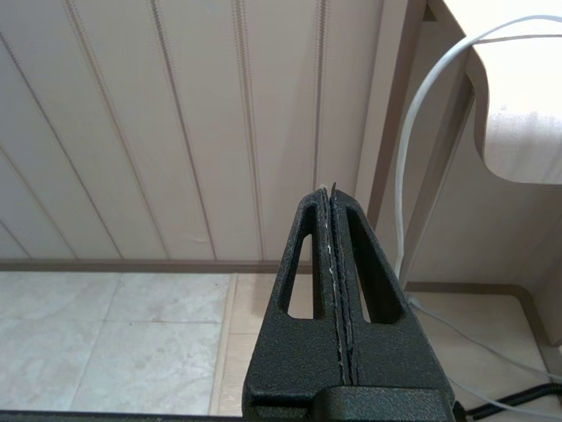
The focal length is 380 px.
Q1. I'd like to know the distance between the spot at 322,37 and the spot at 459,114.
A) 58.9cm
B) 34.5cm
A1. B

Q2. Judge whether the spot at 52,75 lies more than 100cm away from the camera.
A) Yes
B) No
A2. B

Q3. Depth-wise, the spot at 459,114 or the spot at 551,402: which comes first?
A) the spot at 459,114
B) the spot at 551,402
A3. A

Q4. How far away from the viewer does the spot at 67,74 sit?
A) 236.0cm
B) 62.3cm
C) 97.1cm
D) 151.4cm
A4. B

Q5. How much is the distance from the spot at 52,75 to the spot at 513,397?
A) 62.2cm
B) 103.8cm
C) 173.2cm
A5. B

Q6. Which is the closer of the two, the spot at 95,83 or the spot at 513,397?
A) the spot at 513,397
B) the spot at 95,83
A6. B

Q7. What's the range from the camera to the spot at 322,37?
A) 56.9cm
B) 88.3cm
A7. A

Q8. Can you measure the spot at 95,83 to the spot at 551,402?
A) 104.8cm
B) 179.8cm
C) 61.1cm
A8. A

